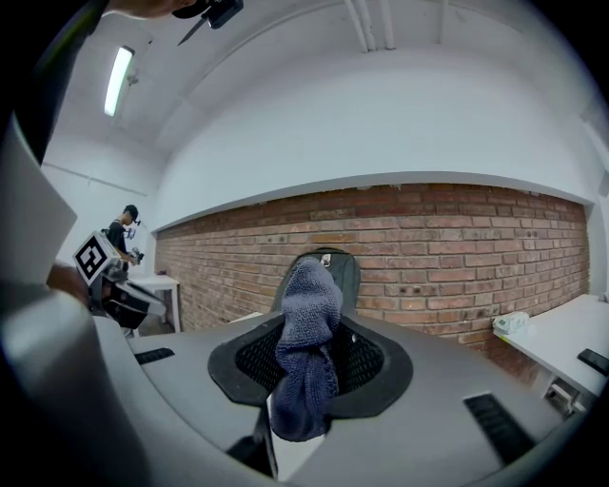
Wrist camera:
From where this photo was taken, how far away is the spot at pixel x=186, y=322 (centimeters)? Return JSON. Answer: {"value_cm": 116.4}
From where this photo was taken, how far away is the spot at pixel x=237, y=283 (centimeters)? Return JSON. Answer: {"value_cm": 88.2}
From where this photo was taken, how far away is the spot at pixel x=412, y=240 (centimeters)? Return JSON. Answer: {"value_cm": 53.7}
From where this photo was taken, how far away is the spot at pixel x=322, y=172 (centimeters)? Return JSON. Answer: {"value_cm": 58.9}
From where this photo was taken, how far away is the spot at pixel x=340, y=318 (centimeters)? Return JSON. Answer: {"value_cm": 8.5}
From where this photo was taken, how far away is the spot at pixel x=346, y=295 (centimeters)? Return JSON. Answer: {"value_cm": 44.1}
